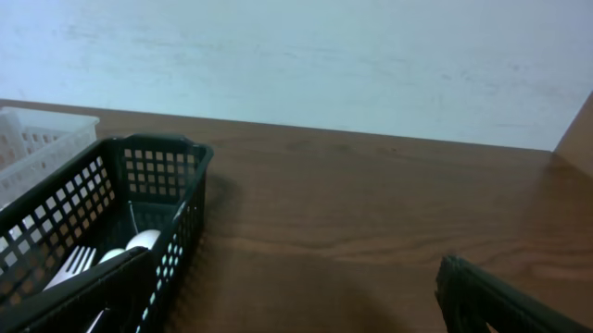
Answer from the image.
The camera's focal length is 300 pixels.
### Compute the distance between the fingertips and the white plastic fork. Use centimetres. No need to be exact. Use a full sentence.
The separation between the fingertips and the white plastic fork measures 28 centimetres.

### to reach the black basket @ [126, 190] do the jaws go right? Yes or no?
no

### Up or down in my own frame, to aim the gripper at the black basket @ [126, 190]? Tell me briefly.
Move down.

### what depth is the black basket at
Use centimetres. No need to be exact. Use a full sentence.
The camera is separated from the black basket by 36 centimetres.

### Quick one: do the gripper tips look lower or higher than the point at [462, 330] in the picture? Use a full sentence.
In the picture, the gripper tips appear higher than the point at [462, 330].

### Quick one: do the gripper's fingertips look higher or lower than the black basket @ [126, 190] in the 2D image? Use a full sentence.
In the 2D image, the gripper's fingertips appear lower than the black basket @ [126, 190].

